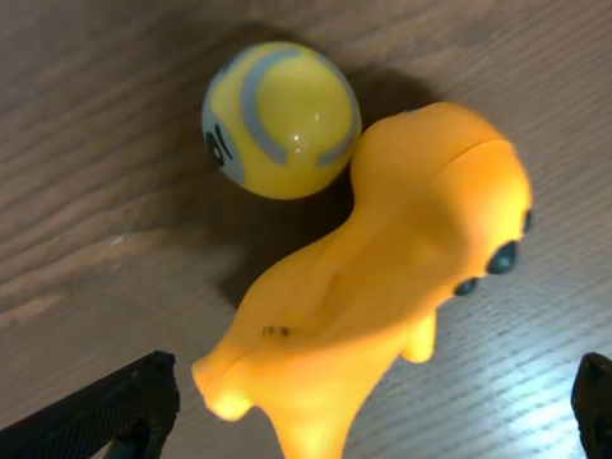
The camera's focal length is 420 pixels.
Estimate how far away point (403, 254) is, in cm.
13.3
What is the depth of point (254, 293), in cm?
14.5
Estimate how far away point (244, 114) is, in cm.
13.3
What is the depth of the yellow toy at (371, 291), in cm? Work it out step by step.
True size ≈ 12.3 cm
Edge pixels: (274, 423), (492, 128)
Size in the image = √((492 − 274)² + (423 − 128)²) = 367 px
Depth = focal length × true size ÷ size in the image = 420 × 12.3 ÷ 367 = 14.1 cm
